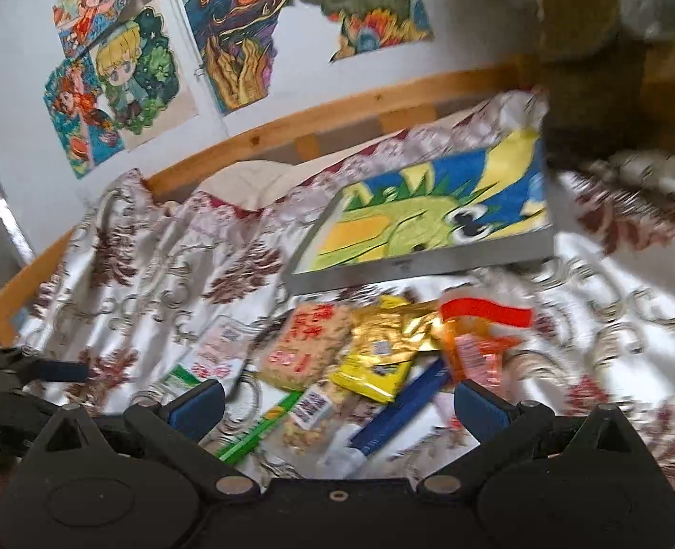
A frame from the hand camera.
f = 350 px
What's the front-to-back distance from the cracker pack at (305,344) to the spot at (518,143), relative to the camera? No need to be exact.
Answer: Approximately 0.10 m.
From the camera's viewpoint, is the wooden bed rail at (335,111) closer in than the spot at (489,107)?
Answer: No.
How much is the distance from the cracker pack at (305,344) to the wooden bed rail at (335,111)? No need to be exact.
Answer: Approximately 0.55 m.
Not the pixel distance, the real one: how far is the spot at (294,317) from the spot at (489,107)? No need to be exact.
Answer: Approximately 0.52 m.
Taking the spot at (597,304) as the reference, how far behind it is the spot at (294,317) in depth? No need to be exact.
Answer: Approximately 0.12 m.
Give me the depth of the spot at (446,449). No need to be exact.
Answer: Approximately 0.22 m.
